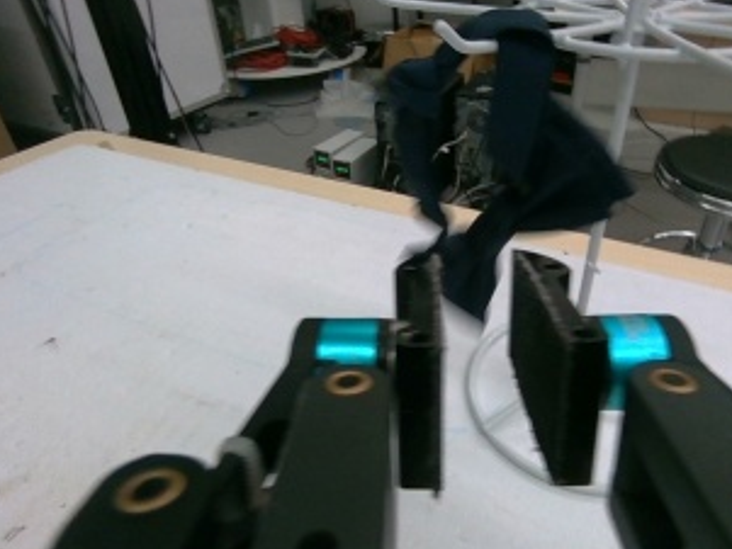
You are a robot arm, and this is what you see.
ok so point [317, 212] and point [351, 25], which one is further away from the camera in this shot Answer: point [351, 25]
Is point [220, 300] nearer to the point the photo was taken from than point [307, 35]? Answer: yes
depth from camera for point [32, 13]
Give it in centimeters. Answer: about 191 centimetres
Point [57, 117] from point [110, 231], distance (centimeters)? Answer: about 200 centimetres
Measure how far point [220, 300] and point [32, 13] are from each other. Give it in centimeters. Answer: about 202 centimetres
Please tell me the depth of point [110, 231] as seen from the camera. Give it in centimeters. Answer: about 50 centimetres
